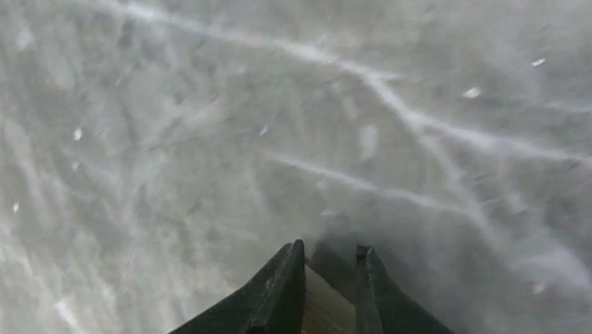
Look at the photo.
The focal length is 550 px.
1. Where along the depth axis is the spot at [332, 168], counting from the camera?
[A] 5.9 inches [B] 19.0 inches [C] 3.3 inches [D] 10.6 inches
[A] 5.9 inches
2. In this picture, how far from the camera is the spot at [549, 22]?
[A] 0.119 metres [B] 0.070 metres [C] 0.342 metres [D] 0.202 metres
[A] 0.119 metres
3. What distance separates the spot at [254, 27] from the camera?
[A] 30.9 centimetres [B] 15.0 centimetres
[B] 15.0 centimetres
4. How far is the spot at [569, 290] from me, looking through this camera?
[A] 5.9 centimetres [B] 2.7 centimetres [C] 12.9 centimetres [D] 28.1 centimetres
[C] 12.9 centimetres
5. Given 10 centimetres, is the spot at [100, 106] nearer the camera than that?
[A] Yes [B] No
[B] No
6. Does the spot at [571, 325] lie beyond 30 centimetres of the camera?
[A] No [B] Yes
[A] No
